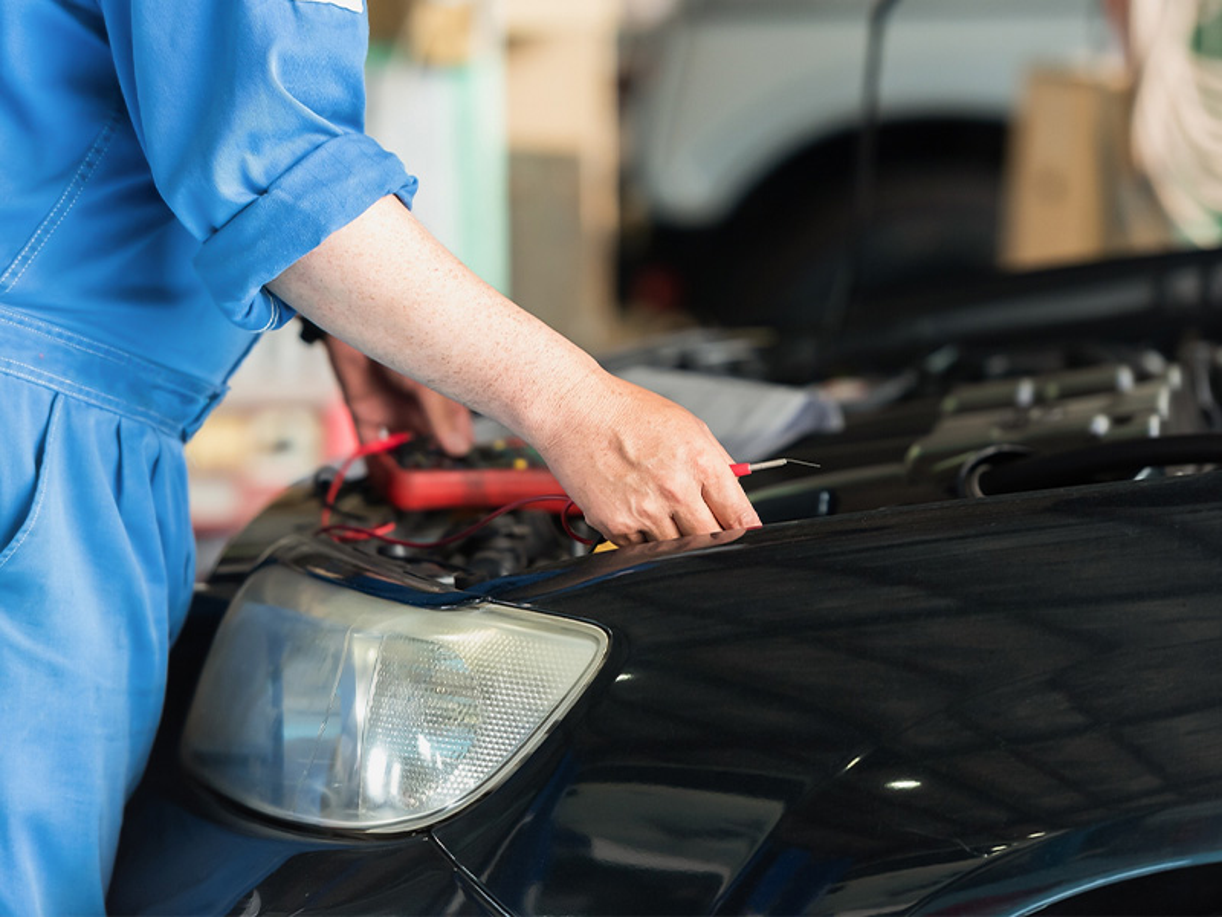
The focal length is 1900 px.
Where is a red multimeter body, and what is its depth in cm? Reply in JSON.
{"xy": [463, 477], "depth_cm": 139.2}
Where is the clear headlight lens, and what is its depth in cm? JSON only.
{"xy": [376, 702], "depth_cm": 111.7}
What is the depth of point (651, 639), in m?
1.068
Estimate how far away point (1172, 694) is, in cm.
102.4
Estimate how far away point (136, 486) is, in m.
1.217
